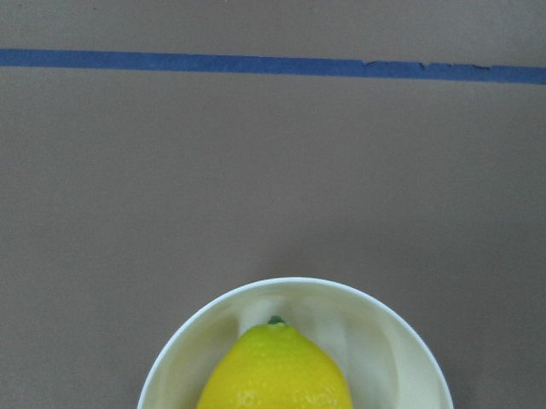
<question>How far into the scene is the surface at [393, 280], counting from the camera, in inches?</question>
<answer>I'd say 8.2 in.</answer>
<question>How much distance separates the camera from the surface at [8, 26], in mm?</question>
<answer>213 mm from the camera.</answer>
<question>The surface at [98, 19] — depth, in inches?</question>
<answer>Its depth is about 8.5 in.</answer>
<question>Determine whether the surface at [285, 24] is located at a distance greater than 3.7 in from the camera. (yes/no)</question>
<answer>Yes.</answer>
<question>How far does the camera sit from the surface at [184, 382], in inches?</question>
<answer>It's 7.1 in away.</answer>
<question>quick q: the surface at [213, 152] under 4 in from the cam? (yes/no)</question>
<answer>No.</answer>
